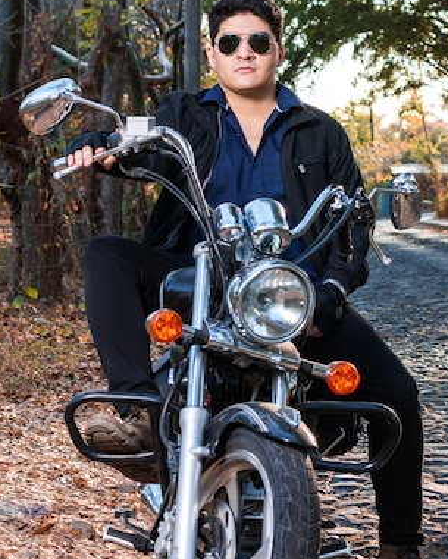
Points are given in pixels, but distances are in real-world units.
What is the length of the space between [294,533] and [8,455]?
3782 mm

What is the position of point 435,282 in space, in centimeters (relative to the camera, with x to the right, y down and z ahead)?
(282, 4, 1762)

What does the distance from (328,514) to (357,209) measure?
2.10 m

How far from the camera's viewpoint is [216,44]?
13.1 feet

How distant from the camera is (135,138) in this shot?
337 cm

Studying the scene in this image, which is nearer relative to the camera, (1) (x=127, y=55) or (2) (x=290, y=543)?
(2) (x=290, y=543)

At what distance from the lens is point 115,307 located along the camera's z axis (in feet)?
12.1

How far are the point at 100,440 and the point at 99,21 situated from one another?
10229 mm

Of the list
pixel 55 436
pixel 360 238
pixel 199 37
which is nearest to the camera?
pixel 360 238

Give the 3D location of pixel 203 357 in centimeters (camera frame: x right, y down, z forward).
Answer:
(-5, 19, 326)

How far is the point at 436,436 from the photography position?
7.01 meters

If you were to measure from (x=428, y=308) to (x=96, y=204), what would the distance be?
3.68 m

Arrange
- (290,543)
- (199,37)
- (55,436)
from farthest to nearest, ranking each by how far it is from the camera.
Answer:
1. (199,37)
2. (55,436)
3. (290,543)

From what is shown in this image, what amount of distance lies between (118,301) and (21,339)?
247 inches

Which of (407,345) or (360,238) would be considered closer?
(360,238)

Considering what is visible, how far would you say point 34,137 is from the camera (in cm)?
1194

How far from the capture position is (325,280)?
375cm

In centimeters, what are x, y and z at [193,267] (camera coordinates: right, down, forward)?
(-8, -3, 351)

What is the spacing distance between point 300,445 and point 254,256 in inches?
20.0

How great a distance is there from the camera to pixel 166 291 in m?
3.50

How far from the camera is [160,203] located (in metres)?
3.90

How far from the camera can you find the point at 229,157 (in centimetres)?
399

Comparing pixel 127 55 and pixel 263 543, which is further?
pixel 127 55
